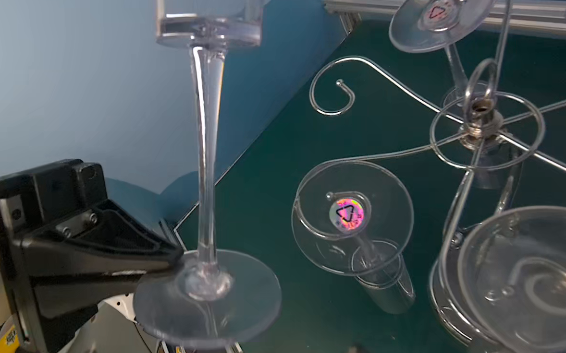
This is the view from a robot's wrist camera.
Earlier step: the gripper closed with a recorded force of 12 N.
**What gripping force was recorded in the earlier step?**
The recorded gripping force was 12 N.

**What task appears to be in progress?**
Placing stemmed glasses on a rack.

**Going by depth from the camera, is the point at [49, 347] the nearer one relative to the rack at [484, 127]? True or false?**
True

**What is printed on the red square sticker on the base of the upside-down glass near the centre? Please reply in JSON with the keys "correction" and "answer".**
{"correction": "The sticker is round and multicoloured, not a red square.", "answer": "A triangle outline"}

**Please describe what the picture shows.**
A black gripper is beside a clear stemmed glass in the foreground, while other clear glasses and a curled metal rack are seen over a dark green surface near a pale blue wall.

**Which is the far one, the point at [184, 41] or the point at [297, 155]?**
The point at [297, 155] is further away.

